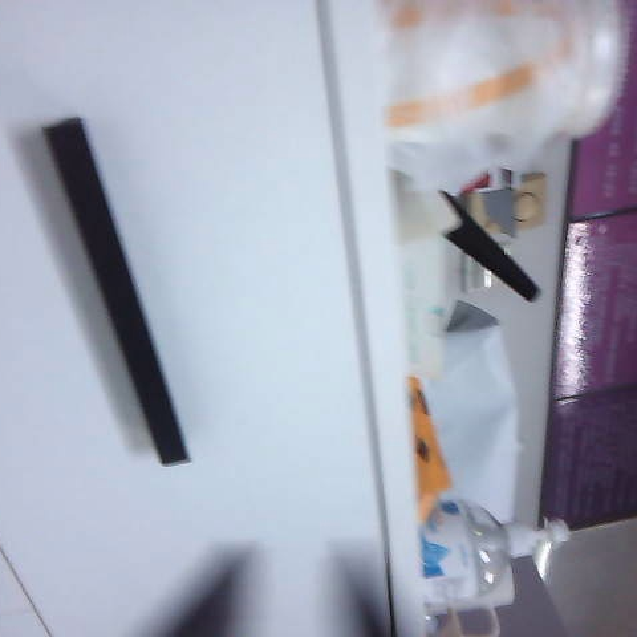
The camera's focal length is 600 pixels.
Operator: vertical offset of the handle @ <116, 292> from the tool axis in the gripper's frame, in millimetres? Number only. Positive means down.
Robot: 24
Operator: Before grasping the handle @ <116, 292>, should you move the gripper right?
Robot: No
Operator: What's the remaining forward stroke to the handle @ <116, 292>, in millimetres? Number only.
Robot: 143
